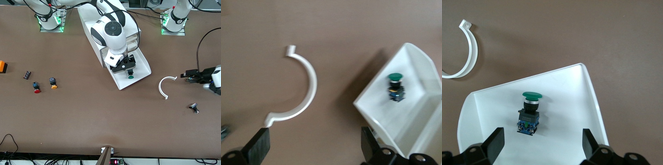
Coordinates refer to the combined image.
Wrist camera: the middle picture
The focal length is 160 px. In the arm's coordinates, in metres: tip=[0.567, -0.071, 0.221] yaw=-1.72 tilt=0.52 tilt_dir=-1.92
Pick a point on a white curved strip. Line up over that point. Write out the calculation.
White curved strip: pixel (314, 84)
Spot straight below the gripper: (273, 83)
Offset right in the picture: about 0.100 m
Offset up in the picture: about -0.014 m
Picture right, in the arm's axes = (cos(yaw), sin(yaw)) = (cos(-1.72), sin(-1.72)) = (-0.149, -0.989)
Picture up, in the arm's axes = (-sin(yaw), cos(yaw)) = (0.989, -0.149)
Move = offset right * picture right + offset up * picture up = 0.100 * (-0.149, -0.989) + (-0.014) * (0.989, -0.149) = (-0.029, -0.097) m
Goal = tip + move = (0.567, -0.071) + (-0.029, -0.097) = (0.538, -0.168) m
Distance to move = sqrt((-0.029)^2 + (-0.097)^2) = 0.101 m
Lined up to begin with (within 0.02 m)? 0.101 >= 0.02, so no
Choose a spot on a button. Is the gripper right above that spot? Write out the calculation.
Button: pixel (395, 87)
Spot straight below the gripper: (273, 83)
Offset right in the picture: about 0.328 m
Offset up in the picture: about -0.040 m
Picture right, in the arm's axes = (cos(yaw), sin(yaw)) = (cos(-1.72), sin(-1.72)) = (-0.149, -0.989)
Picture up, in the arm's axes = (-sin(yaw), cos(yaw)) = (0.989, -0.149)
Move = offset right * picture right + offset up * picture up = 0.328 * (-0.149, -0.989) + (-0.040) * (0.989, -0.149) = (-0.088, -0.318) m
Goal = tip + move = (0.567, -0.071) + (-0.088, -0.318) = (0.479, -0.389) m
Distance to move = sqrt((-0.088)^2 + (-0.318)^2) = 0.330 m
Lined up (within 0.02 m)? 0.330 >= 0.02, so no
